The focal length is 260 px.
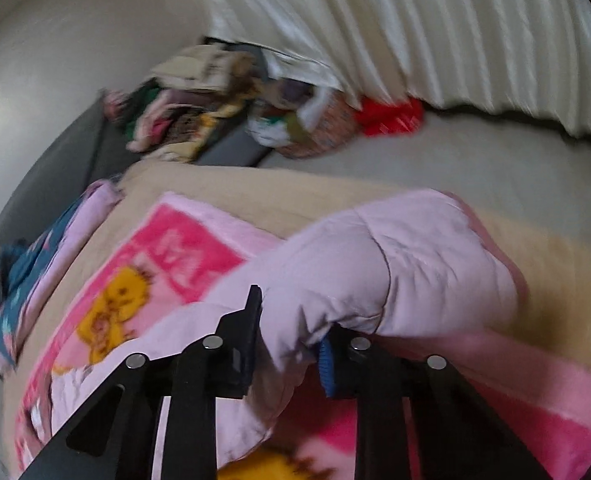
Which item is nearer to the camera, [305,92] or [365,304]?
[365,304]

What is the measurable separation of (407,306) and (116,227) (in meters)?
0.851

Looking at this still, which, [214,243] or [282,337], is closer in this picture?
[282,337]

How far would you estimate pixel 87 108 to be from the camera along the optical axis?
3.960ft

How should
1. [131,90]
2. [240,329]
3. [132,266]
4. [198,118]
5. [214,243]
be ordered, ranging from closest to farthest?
[240,329], [214,243], [132,266], [198,118], [131,90]

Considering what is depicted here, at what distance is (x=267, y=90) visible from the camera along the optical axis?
122.4 centimetres

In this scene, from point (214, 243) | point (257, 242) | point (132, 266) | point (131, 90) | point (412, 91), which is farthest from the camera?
point (131, 90)

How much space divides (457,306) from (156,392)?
0.128m

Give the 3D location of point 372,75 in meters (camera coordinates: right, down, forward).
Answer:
(0.370, -0.767, 0.975)

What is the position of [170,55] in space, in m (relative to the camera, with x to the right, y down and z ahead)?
(-1.000, -1.484, 1.475)

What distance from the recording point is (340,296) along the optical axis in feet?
0.315

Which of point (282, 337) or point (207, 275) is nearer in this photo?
point (282, 337)

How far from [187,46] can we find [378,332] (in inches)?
92.48

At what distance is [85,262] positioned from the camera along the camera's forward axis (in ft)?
2.148

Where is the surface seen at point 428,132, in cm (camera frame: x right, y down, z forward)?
(63.7, -50.3, 101.6)

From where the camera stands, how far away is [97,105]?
3.944 feet

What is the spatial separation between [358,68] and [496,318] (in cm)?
125.2

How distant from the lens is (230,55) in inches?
45.57

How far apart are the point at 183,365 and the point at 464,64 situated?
47.79 inches

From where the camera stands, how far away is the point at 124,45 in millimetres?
1205

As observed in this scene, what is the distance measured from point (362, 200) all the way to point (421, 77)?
43.19 inches

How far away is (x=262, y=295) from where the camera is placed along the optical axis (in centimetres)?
10.8

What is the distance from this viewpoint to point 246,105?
1.326 meters
